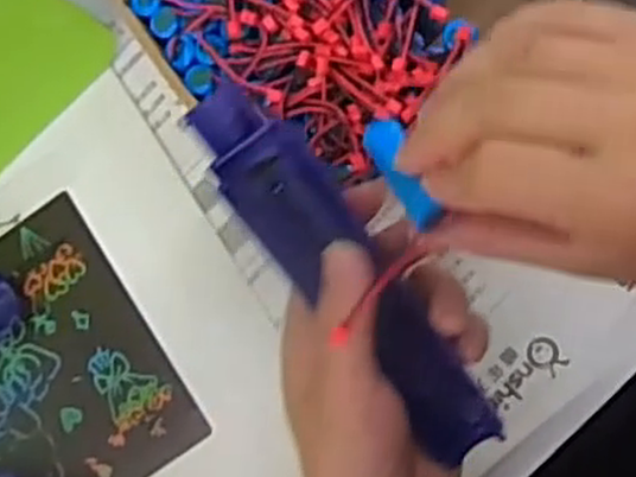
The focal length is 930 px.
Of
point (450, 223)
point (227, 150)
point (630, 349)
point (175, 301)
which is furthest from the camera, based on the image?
point (175, 301)

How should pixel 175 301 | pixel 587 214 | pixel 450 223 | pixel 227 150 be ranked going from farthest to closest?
pixel 175 301 > pixel 227 150 > pixel 450 223 > pixel 587 214

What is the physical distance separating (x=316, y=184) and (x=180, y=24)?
125 mm

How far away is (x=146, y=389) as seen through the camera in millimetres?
460

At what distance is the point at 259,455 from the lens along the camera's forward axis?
1.460 ft

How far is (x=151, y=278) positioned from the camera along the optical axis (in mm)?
464

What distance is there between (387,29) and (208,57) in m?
0.083

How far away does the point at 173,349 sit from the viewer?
0.459 metres

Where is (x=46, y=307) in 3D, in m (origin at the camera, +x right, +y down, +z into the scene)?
(-0.134, 0.034, 0.471)

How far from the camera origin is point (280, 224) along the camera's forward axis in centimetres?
35.6

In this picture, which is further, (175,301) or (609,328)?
(175,301)

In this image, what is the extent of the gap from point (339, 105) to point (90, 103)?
0.152m

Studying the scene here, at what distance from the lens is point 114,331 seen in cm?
46.6

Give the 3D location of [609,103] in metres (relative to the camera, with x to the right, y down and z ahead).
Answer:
(0.079, -0.037, 0.246)

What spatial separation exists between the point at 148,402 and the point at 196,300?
5.4 centimetres

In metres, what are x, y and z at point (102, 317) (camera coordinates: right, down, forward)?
(-0.106, 0.039, 0.467)

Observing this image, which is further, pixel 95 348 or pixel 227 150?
pixel 95 348

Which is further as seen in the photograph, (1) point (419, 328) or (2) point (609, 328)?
(2) point (609, 328)

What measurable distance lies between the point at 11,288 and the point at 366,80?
0.209 metres

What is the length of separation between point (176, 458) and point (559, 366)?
0.610 feet

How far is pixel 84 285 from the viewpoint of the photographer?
471mm

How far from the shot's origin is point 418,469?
348 millimetres

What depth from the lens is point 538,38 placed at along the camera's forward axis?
272mm
